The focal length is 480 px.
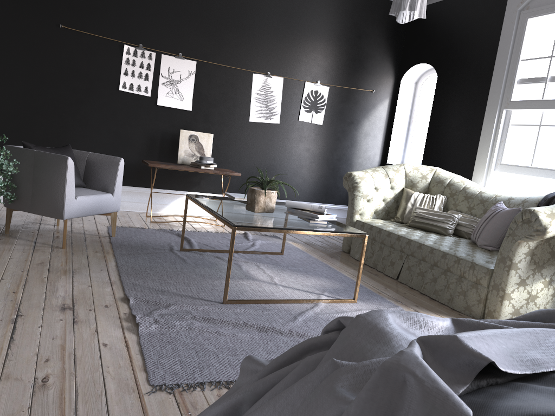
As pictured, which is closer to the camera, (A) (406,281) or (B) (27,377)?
(B) (27,377)

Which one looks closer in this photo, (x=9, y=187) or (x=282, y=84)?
(x=9, y=187)

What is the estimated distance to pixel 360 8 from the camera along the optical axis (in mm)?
7145

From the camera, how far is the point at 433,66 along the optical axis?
6.90 m

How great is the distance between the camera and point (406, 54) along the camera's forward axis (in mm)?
7481

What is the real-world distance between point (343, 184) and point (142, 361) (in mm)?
3867

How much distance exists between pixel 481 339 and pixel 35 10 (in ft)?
20.1

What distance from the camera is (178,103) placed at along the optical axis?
250 inches

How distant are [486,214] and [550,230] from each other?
1.30 m

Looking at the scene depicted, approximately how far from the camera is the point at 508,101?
555 cm

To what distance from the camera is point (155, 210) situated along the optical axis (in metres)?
6.49

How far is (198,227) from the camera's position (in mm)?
5916

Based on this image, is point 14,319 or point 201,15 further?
point 201,15

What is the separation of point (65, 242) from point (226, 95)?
3.31 m

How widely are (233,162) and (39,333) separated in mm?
4581

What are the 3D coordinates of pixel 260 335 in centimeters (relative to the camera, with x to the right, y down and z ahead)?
(-10, 70, 287)

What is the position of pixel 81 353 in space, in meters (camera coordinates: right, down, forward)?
(-0.96, 0.67, 2.35)

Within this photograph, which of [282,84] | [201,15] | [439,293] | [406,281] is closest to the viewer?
[439,293]

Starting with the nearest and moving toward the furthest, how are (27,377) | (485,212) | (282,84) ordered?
(27,377), (485,212), (282,84)

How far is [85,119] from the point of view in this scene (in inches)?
235

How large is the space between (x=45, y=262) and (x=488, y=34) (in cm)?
566

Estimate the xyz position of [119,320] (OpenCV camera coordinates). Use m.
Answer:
(-0.93, 0.60, 2.82)

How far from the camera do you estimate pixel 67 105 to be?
19.2 feet
